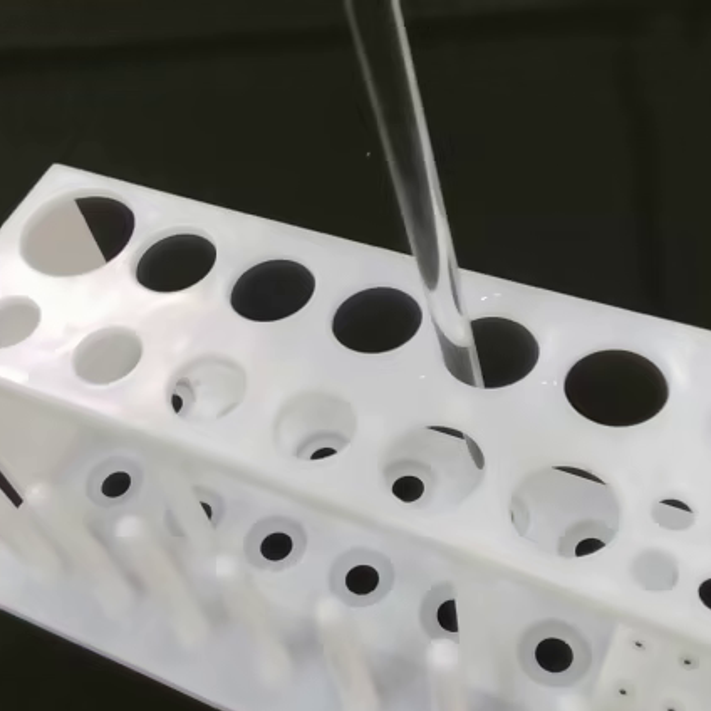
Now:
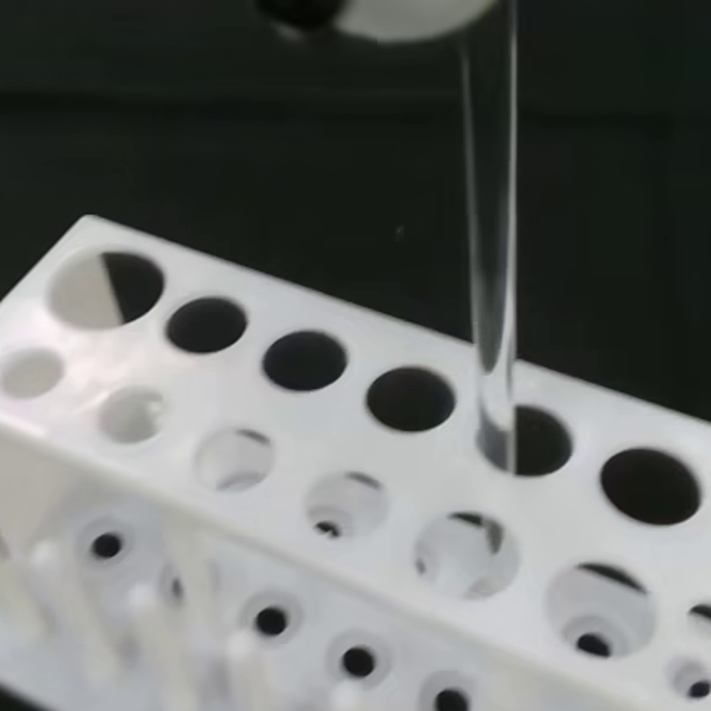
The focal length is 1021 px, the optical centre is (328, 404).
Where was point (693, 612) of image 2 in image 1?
[659, 508]
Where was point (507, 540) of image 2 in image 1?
[482, 452]
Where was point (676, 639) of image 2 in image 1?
[641, 535]
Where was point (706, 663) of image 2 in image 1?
[672, 556]
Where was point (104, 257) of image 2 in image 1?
[77, 202]
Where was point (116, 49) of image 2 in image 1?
out of view
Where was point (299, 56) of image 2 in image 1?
out of view
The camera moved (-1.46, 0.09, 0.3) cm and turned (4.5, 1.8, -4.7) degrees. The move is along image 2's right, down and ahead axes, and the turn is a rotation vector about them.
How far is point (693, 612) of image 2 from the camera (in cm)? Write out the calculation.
In image 1: (659, 508)
Lens distortion: small
Corrected for the turn = (659, 508) rotated by (-4.5, -1.8, 4.7) degrees = (615, 614)
Disparity in x = 615 − 693 = -78 px
Pixels from centre = 615 − 328 = 287 px
Depth = (focal length × move right − pixels from centre × move ahead) ÷ disparity = (1021 × (-1.46) − 287 × 0.3) ÷ (-78) = (-1490.66 − 86.1) ÷ (-78) = -1576.76 ÷ (-78) = 20.2 cm
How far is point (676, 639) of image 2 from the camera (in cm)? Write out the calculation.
In image 1: (641, 535)
Lens distortion: small
Corrected for the turn = (641, 535) rotated by (-4.5, -1.8, 4.7) degrees = (595, 640)
Disparity in x = 595 − 676 = -81 px
Pixels from centre = 595 − 328 = 267 px
Depth = (focal length × move right − pixels from centre × move ahead) ÷ disparity = (1021 × (-1.46) − 267 × 0.3) ÷ (-81) = (-1490.66 − 80.1) ÷ (-81) = -1570.76 ÷ (-81) = 19.4 cm
